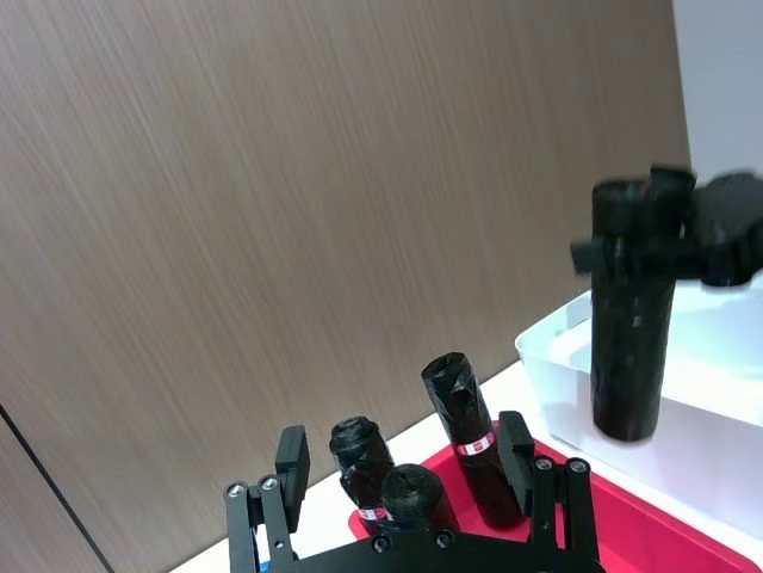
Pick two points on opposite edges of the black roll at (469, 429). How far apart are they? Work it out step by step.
Actual span: about 16.3 cm
Edge pixels: (441, 357), (508, 526)
Span in pixels = sqrt((508 - 441)^2 + (526 - 357)^2) = 182 px
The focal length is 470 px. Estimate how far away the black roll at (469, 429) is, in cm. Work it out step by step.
Depth = focal length * actual span / span in pixels = 470 * 16.3 / 182 = 42.1 cm
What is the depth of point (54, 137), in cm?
42.1
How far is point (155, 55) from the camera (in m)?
0.447
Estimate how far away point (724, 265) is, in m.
0.205
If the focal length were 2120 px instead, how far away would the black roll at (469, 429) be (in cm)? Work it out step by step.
Depth = focal length * actual span / span in pixels = 2120 * 16.3 / 182 = 189.9 cm
